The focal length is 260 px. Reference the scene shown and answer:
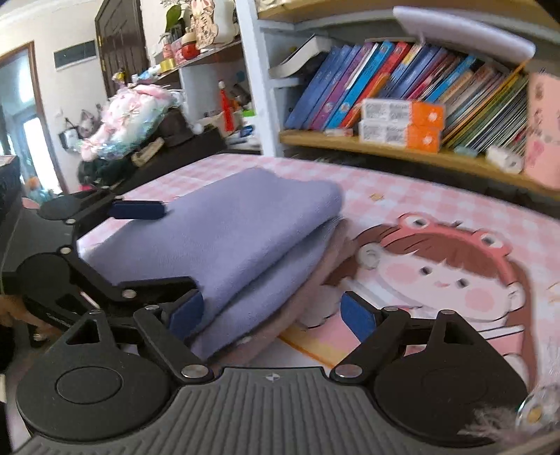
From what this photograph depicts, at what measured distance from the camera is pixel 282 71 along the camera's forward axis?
0.47 m

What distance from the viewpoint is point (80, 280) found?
0.13 metres

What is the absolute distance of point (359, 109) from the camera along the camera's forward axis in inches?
17.52

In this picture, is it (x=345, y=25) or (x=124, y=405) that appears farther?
(x=345, y=25)

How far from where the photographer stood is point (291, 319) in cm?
16.3

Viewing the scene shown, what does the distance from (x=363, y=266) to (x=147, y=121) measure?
62.8cm

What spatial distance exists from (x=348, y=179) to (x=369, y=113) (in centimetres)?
13.0

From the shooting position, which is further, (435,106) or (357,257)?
(435,106)

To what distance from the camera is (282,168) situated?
1.560 feet

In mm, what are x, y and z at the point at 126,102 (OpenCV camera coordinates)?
(-402, -364, 585)

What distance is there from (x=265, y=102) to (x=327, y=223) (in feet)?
1.30

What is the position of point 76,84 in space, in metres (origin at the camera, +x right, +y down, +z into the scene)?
(-1.875, -1.428, 1.687)

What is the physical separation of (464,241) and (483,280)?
61 millimetres

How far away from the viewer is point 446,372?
46 millimetres

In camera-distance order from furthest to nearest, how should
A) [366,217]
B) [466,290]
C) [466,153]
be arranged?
[466,153] > [366,217] > [466,290]

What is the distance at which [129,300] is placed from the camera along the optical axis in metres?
0.13

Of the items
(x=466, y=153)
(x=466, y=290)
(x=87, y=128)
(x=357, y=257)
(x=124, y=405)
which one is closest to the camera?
(x=124, y=405)

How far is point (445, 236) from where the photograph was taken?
0.23m

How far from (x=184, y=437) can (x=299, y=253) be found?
0.16m

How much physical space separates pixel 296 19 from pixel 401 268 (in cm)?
55.0

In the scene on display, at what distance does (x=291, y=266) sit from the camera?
0.571ft

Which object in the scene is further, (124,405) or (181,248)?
(181,248)

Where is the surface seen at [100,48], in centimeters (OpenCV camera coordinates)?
(-167.4, -181.4, 165.9)
